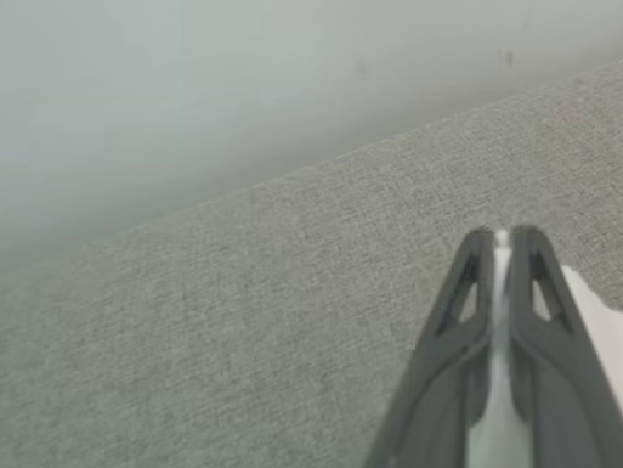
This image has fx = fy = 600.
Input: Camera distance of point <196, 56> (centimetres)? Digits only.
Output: 32.0
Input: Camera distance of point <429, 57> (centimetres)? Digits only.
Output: 34.5
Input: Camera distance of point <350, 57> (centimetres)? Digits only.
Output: 33.6
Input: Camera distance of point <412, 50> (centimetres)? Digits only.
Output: 34.0
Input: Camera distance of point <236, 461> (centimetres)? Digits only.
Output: 14.6
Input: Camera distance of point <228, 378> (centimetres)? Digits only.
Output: 16.1
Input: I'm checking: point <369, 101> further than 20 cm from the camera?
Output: Yes.
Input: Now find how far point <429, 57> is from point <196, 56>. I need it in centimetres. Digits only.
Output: 12.5
